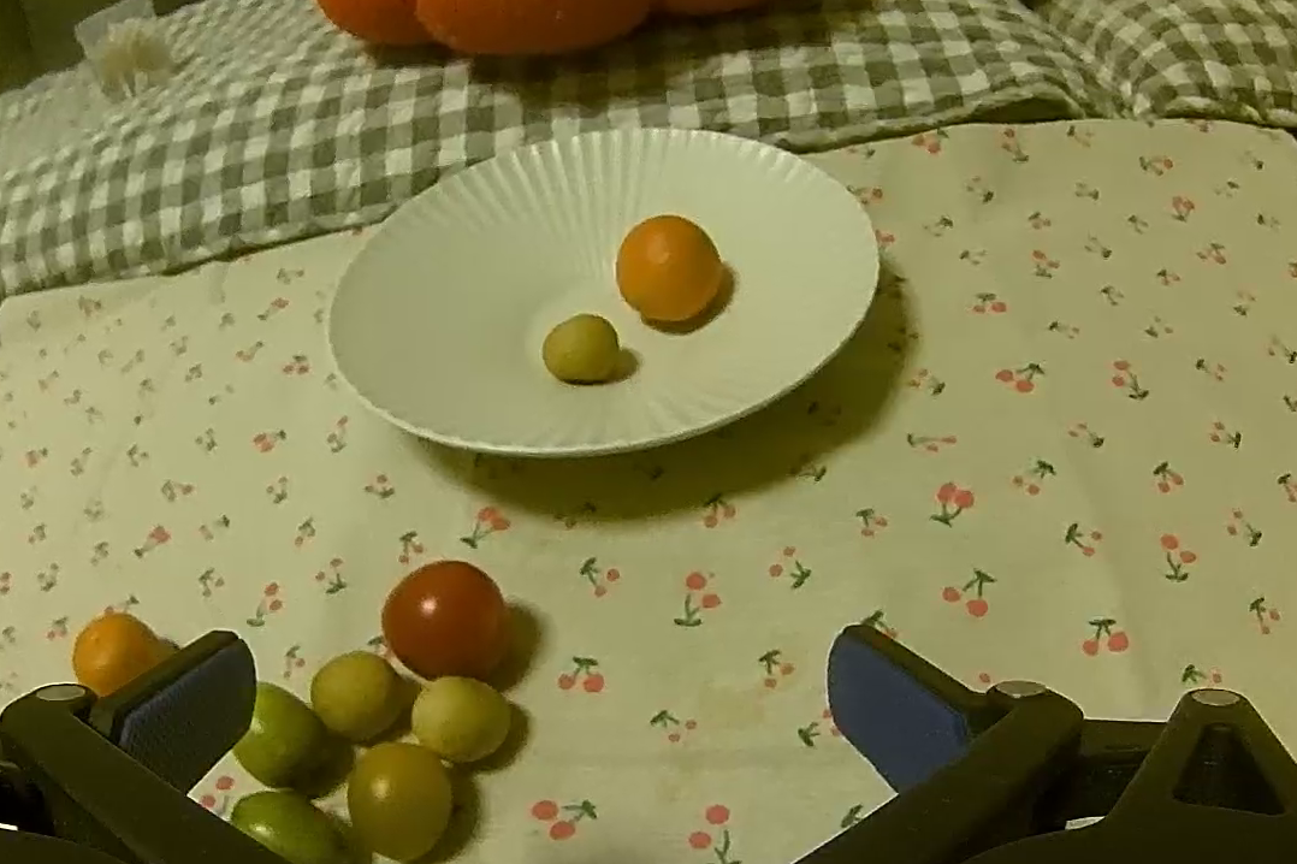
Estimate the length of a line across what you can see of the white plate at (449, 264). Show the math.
Real span ~ 21.2 cm
Edge pixels: (329, 348), (876, 239)
Span in pixels = sqrt((876 - 329)**2 + (348 - 239)**2) = 558 px
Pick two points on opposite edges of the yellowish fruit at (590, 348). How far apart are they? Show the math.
Real span ~ 2.9 cm
Edge pixels: (543, 348), (619, 348)
Span in pixels = 619 - 543 = 76 px
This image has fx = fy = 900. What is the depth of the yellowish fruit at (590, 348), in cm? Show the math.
Depth = focal length * real span / span in pixels = 900 * 2.9 / 76 = 34.3 cm
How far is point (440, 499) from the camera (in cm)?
32.2
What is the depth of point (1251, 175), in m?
0.328
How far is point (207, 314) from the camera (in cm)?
48.0
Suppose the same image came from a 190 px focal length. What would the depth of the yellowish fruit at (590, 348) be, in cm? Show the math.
Depth = focal length * real span / span in pixels = 190 * 2.9 / 76 = 7.2 cm
